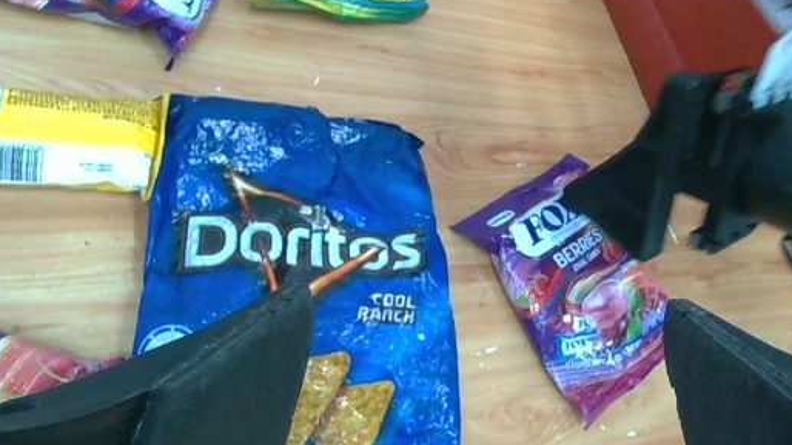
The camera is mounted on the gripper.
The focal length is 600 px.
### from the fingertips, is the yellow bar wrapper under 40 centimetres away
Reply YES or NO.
YES

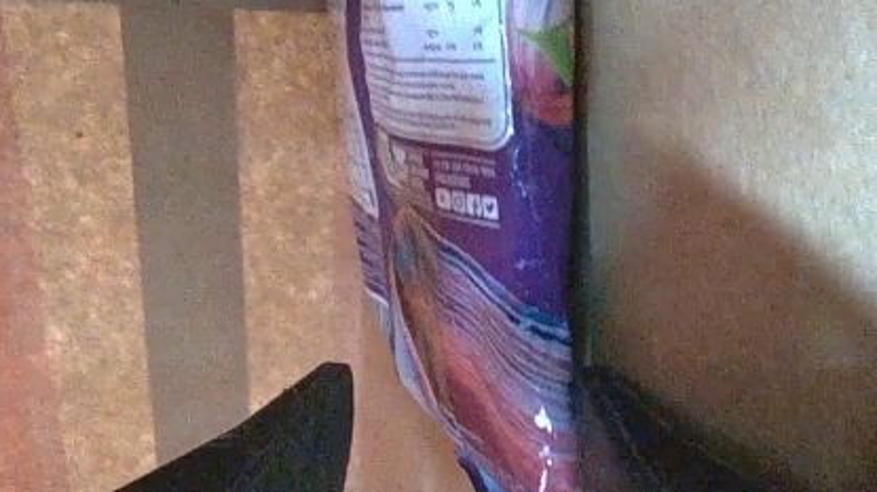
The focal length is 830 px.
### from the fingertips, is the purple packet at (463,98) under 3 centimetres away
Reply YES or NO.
NO

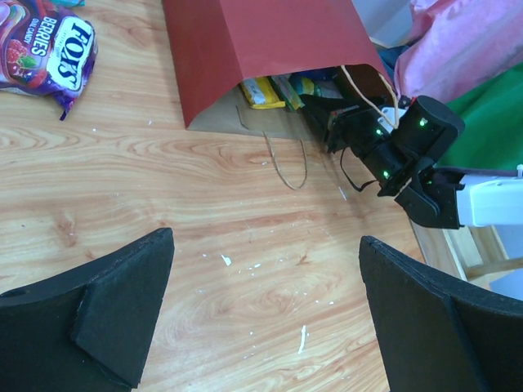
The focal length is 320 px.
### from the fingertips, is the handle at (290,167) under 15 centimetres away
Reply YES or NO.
NO

